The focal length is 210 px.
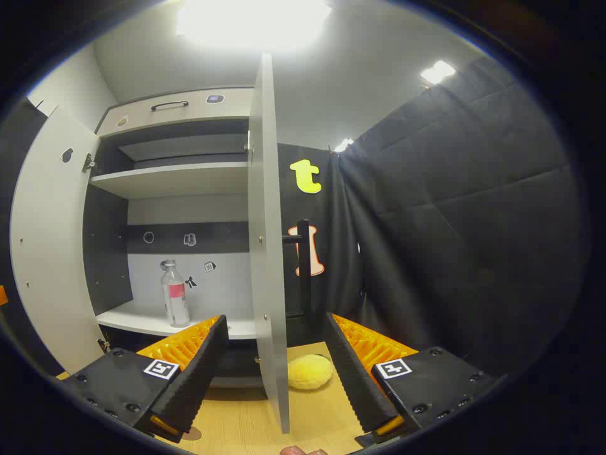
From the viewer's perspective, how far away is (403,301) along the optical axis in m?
0.824

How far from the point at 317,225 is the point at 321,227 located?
2.7 centimetres

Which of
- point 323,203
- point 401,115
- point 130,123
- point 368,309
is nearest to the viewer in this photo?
point 130,123

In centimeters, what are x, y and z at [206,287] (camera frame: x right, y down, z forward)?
(-36.9, 26.5, 68.4)

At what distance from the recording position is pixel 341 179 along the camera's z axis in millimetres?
1358

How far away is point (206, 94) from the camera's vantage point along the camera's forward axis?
48.6 centimetres

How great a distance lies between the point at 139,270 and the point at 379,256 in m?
1.147

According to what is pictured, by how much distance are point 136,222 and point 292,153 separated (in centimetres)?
105.4

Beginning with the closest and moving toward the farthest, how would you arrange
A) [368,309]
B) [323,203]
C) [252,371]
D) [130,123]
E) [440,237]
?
[130,123] → [252,371] → [440,237] → [368,309] → [323,203]

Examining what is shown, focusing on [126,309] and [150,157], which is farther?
[150,157]

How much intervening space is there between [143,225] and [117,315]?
1.442ft

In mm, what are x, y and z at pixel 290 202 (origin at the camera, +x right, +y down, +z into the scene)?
(-73, -164, 1150)

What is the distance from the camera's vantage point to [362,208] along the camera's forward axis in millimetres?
1165

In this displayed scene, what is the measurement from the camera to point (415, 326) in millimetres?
724

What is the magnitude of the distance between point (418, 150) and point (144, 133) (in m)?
1.089

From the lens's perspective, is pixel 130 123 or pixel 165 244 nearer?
pixel 130 123

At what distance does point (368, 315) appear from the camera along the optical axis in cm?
102.6

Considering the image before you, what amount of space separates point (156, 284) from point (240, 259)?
381 mm

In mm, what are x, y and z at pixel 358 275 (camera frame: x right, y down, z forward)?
(338, 320, 1131)

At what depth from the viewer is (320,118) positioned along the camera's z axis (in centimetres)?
154.6

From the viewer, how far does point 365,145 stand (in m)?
1.106

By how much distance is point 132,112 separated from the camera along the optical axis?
410 millimetres

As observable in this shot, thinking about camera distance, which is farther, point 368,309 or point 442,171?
point 368,309
